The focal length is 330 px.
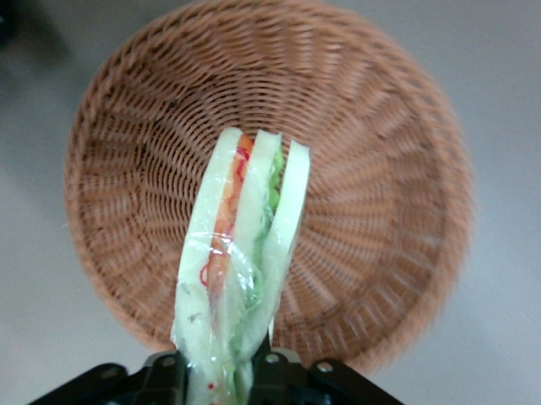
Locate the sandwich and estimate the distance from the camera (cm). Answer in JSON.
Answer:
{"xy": [244, 253], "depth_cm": 13.0}

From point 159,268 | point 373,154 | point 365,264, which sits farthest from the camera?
point 159,268

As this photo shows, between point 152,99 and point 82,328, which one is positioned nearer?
point 152,99

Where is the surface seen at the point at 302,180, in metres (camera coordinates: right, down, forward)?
(0.013, -0.011, 0.145)

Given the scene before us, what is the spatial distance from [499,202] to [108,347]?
15.81 inches

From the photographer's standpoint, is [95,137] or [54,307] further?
[54,307]

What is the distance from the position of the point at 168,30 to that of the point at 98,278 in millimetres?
195

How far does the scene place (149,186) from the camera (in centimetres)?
28.0

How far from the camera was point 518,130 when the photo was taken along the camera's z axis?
24.2cm

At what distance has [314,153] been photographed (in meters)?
0.258

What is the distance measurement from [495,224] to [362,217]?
107 mm

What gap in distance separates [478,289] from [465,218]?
0.348 ft

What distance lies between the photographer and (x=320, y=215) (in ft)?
0.878

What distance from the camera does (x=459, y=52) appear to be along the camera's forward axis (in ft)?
0.770

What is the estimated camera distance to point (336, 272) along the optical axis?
0.916 feet

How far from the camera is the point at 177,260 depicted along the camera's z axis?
296mm

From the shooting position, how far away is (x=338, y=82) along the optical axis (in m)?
0.232

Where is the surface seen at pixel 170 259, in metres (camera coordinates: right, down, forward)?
(-0.093, 0.048, 0.297)

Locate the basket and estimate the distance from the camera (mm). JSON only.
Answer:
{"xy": [379, 186], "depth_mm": 253}
